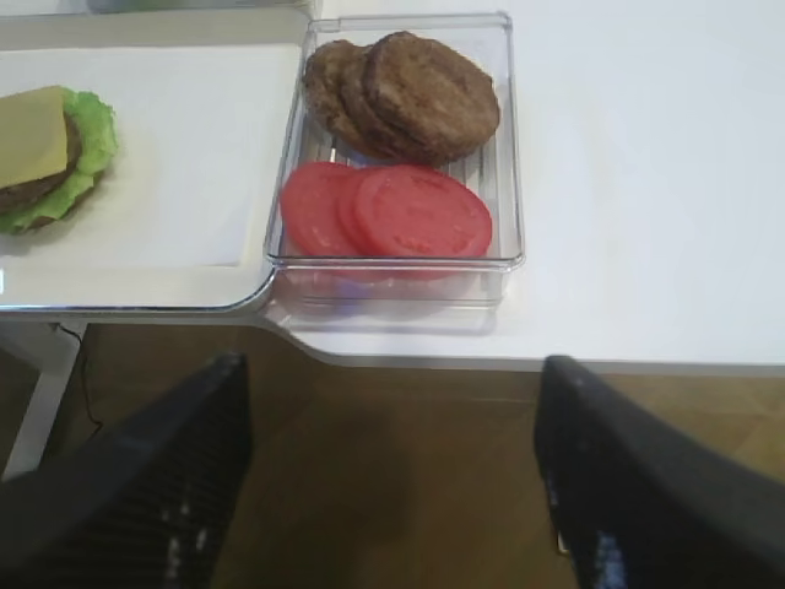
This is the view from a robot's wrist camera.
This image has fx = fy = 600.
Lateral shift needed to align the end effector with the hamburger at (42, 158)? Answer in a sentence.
Compared with the fingertips, the hamburger at (42, 158) sits off to the side by 0.208 metres to the left.
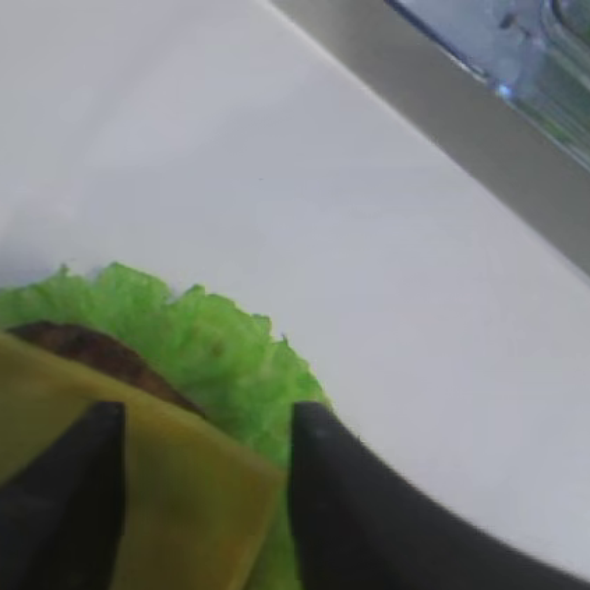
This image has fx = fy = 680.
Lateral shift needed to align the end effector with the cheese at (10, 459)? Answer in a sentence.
Compared with the fingertips, the cheese at (10, 459) sits off to the side by 0.040 metres to the left.
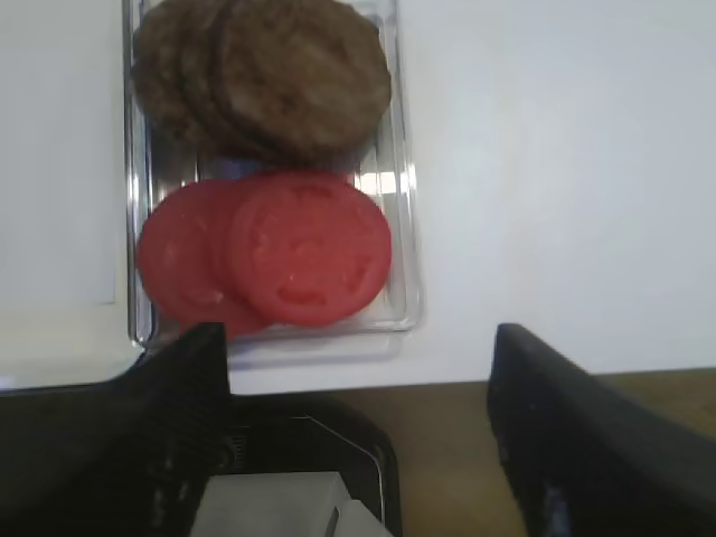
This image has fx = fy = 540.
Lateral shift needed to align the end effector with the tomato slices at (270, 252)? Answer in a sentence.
Compared with the fingertips, the tomato slices at (270, 252) sits off to the side by 0.042 metres to the left.
